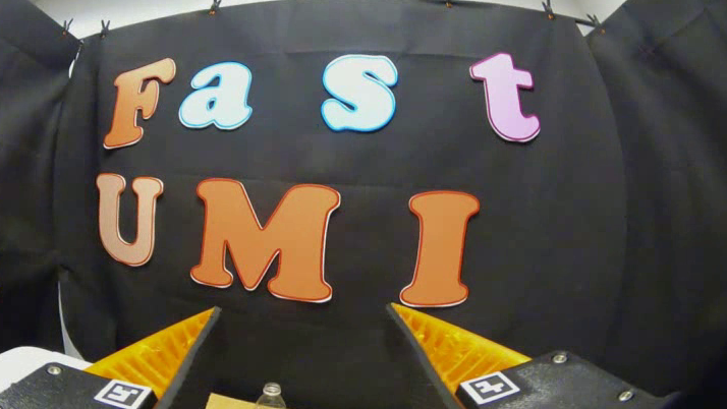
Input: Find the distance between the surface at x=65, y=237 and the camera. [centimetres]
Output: The depth is 70 cm.
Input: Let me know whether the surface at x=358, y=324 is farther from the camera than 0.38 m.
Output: yes
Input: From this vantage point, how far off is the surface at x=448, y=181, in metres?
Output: Maybe 0.73 m.
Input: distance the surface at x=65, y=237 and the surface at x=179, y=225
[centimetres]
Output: My estimate is 46 cm.
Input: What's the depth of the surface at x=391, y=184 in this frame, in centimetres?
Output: Looks like 73 cm.
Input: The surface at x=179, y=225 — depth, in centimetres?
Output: Its depth is about 73 cm.
